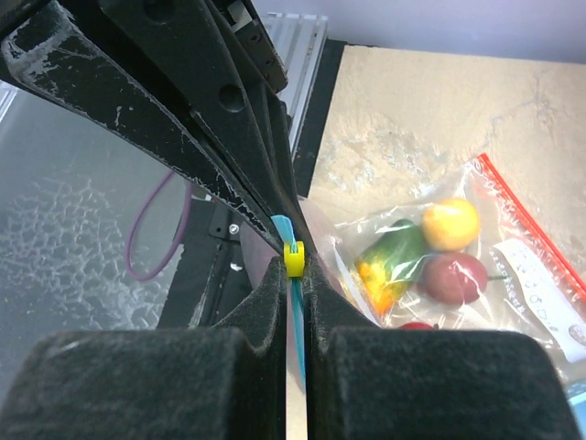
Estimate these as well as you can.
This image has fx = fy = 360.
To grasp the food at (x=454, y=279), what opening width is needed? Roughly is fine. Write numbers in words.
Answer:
Sixty-eight millimetres.
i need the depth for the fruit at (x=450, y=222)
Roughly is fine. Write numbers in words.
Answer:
Three hundred ninety-four millimetres.
